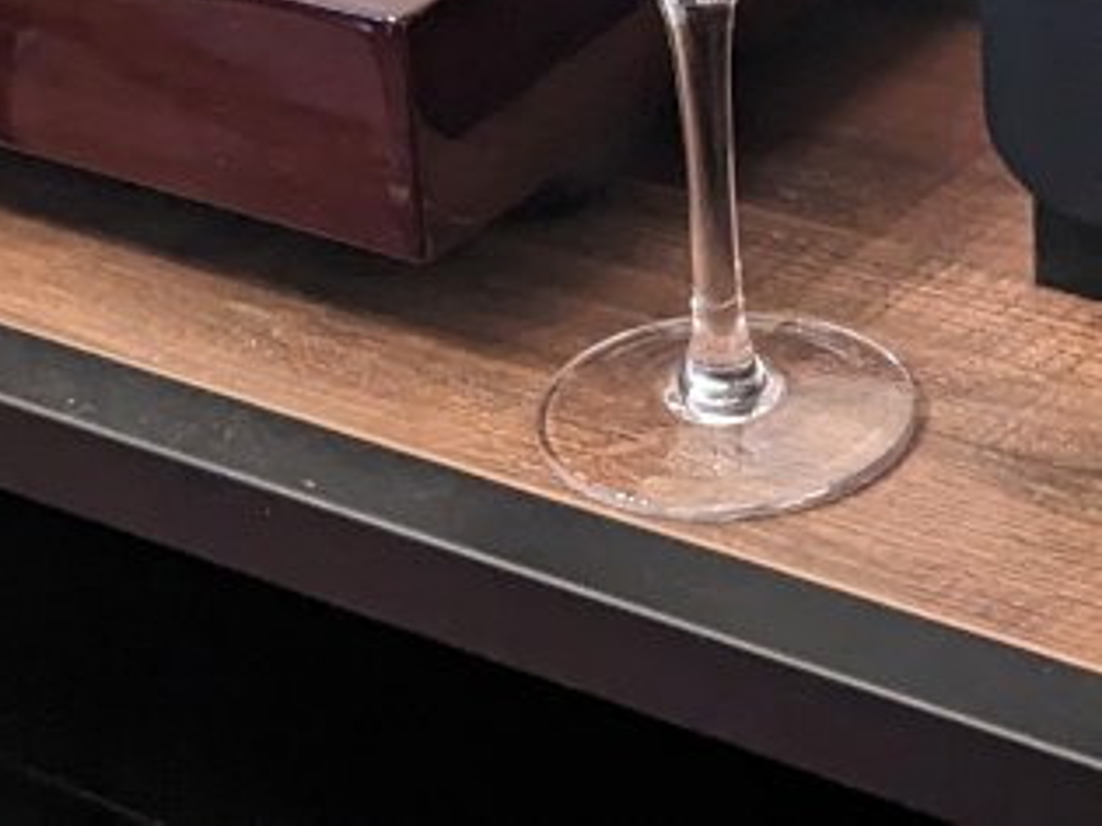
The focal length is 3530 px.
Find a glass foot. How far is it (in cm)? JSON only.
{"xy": [729, 460], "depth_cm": 55.7}
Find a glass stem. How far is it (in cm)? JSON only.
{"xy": [711, 204], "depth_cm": 56.2}
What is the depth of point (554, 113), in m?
0.586
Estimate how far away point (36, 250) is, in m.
0.626
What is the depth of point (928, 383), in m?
0.571
